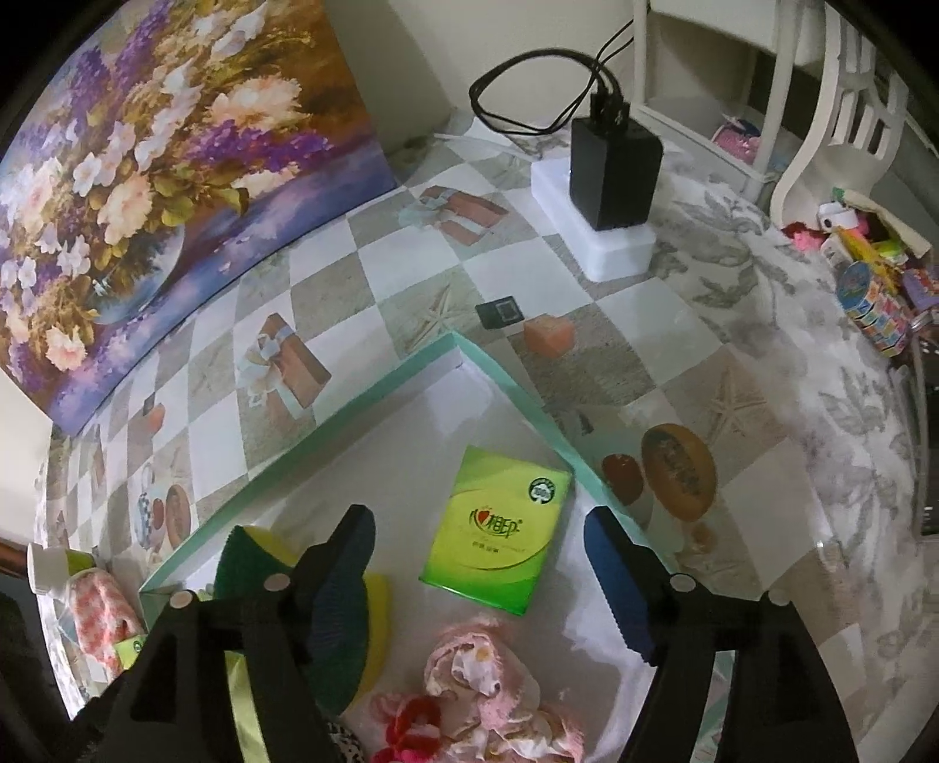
The width of the green tissue pack @ <503, 509> is 1.7 in.
In this image, the depth of the green tissue pack @ <503, 509> is roughly 5.5 in.
